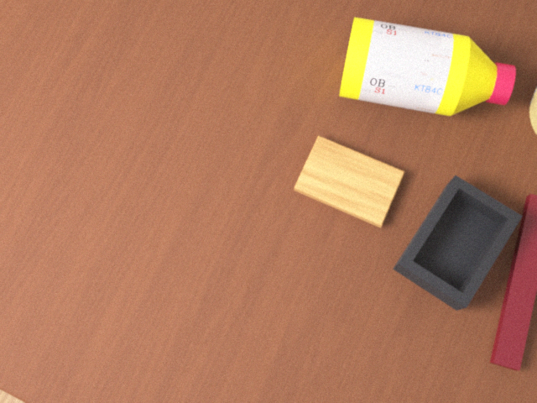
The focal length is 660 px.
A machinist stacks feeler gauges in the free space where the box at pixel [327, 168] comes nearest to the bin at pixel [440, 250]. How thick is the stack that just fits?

0.024 m.

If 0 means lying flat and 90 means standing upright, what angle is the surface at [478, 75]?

38 degrees.

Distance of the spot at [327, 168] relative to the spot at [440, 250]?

0.104 m.

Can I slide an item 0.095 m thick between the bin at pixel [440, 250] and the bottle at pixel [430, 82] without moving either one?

No.

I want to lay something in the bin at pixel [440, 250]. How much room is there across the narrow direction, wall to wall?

0.041 m.

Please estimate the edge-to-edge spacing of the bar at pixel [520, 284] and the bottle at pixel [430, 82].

0.069 m.

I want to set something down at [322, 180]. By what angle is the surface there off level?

0 degrees.

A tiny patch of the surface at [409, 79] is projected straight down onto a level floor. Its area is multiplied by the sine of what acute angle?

49 degrees.

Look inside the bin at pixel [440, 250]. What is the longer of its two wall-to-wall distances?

0.064 m.

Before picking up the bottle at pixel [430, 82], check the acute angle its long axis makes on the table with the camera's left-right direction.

12 degrees.

